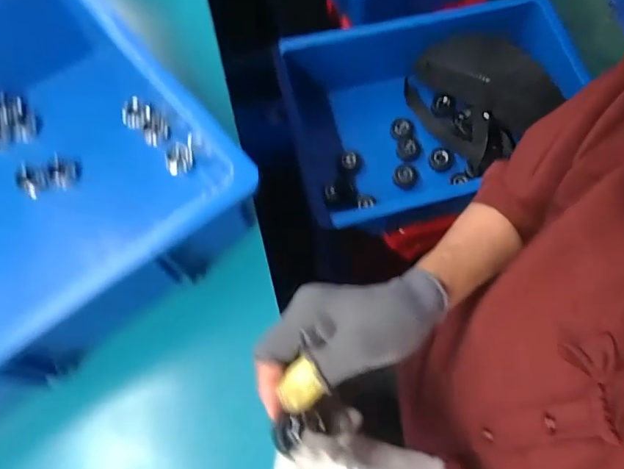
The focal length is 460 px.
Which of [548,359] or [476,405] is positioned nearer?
[548,359]

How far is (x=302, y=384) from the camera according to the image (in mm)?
293

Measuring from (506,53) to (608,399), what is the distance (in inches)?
24.52

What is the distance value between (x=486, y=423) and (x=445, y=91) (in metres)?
0.557

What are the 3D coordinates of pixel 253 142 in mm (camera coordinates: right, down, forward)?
(-113, -185, 986)

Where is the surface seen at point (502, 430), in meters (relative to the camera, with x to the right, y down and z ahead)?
(0.141, 0.145, 0.310)

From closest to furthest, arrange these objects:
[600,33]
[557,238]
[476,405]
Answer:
[557,238], [476,405], [600,33]

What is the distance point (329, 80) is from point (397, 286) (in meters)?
0.516

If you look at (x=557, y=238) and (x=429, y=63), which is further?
(x=429, y=63)

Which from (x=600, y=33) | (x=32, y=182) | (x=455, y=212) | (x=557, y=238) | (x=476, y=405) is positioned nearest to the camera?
(x=557, y=238)

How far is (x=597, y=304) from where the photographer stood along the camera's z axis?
23.4 centimetres

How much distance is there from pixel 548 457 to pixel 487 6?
26.84 inches

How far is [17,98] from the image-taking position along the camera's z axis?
50.2cm

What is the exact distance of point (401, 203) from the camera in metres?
0.595

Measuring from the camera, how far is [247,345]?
1.589 feet

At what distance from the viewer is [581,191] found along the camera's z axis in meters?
0.294

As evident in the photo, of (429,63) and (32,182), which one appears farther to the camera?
(429,63)

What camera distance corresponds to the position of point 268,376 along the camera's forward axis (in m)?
0.303

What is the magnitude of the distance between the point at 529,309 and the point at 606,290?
6.6cm

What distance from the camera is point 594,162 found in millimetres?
279

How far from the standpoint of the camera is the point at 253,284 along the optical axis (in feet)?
1.475

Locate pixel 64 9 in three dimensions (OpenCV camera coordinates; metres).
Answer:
(-0.226, -0.207, 0.481)

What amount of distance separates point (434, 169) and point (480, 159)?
2.89 inches
